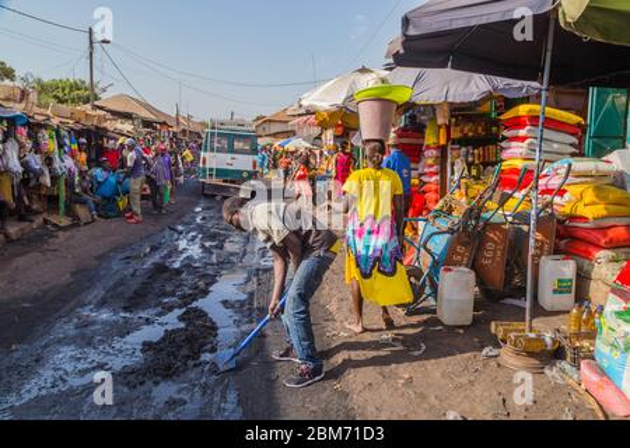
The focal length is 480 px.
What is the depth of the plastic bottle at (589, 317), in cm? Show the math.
Endpoints: (589, 302), (588, 333)
True size ≈ 26.0 cm
Size in pixels = √((589 − 588)² + (333 − 302)²) = 31 px
Depth = focal length × true size ÷ size in pixels = 480 × 26.0 ÷ 31 = 402.6 cm
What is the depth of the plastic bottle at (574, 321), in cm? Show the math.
Endpoints: (576, 304), (573, 339)
True size ≈ 29.8 cm
Size in pixels = √((576 − 573)² + (339 − 304)²) = 35 px
Depth = focal length × true size ÷ size in pixels = 480 × 29.8 ÷ 35 = 408.7 cm
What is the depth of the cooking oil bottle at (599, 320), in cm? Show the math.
Endpoints: (598, 305), (597, 335)
True size ≈ 24.9 cm
Size in pixels = √((598 − 597)² + (335 − 305)²) = 30 px
Depth = focal length × true size ÷ size in pixels = 480 × 24.9 ÷ 30 = 398.4 cm
